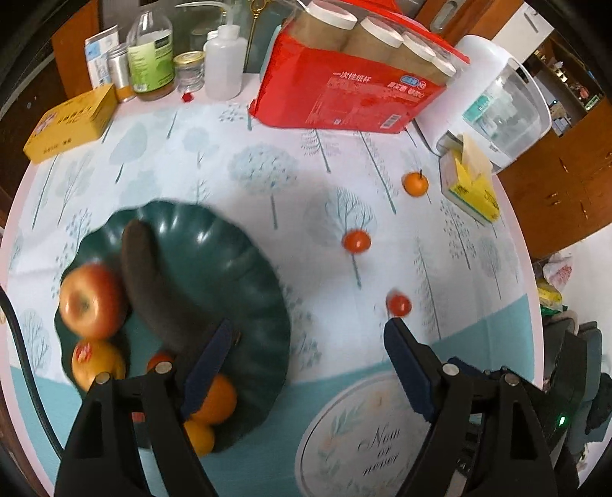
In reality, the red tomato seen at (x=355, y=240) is 2.9 centimeters wide.
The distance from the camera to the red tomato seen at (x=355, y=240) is 24.8 centimeters.
